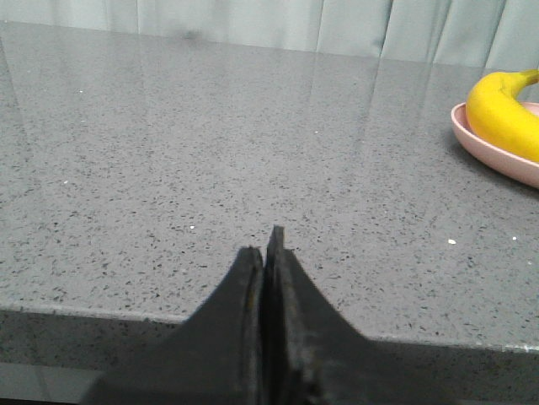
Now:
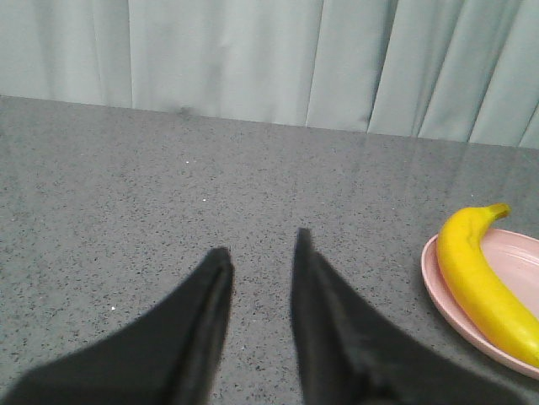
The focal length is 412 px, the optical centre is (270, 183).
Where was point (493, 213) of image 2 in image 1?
[524, 76]
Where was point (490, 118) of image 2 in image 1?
[507, 42]
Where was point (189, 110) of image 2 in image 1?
[196, 35]
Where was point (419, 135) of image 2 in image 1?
[434, 60]
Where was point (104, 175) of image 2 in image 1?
[109, 68]
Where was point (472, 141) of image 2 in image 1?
[488, 66]
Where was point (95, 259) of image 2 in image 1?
[101, 114]
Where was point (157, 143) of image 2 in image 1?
[164, 54]
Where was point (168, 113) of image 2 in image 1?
[174, 39]
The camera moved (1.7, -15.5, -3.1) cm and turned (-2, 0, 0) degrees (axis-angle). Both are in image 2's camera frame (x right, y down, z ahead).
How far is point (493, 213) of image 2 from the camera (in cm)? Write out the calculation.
Match in image 1: (524, 76)
Lens distortion: small
With the camera's turn undone = (524, 76) rotated by (2, 0, 0) degrees = (526, 61)
Parallax in y = 61 - 213 = -152 px
Pixels from centre = 61 - 183 = -122 px
Depth = (focal length * move down - pixels from centre * move ahead) / parallax = (412 * (-15.5) - (-122) * (-3.1)) / (-152) = (-6386 - 378.2) / (-152) = -6764.2 / (-152) = 44.5 cm
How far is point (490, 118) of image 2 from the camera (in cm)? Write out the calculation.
Match in image 1: (507, 42)
Lens distortion: small
With the camera's turn undone = (507, 42) rotated by (2, 0, 0) degrees = (510, 26)
Parallax in y = 26 - 118 = -92 px
Pixels from centre = 26 - 183 = -157 px
Depth = (focal length * move down - pixels from centre * move ahead) / parallax = (412 * (-15.5) - (-157) * (-3.1)) / (-92) = (-6386 - 486.7) / (-92) = -6872.7 / (-92) = 74.7 cm
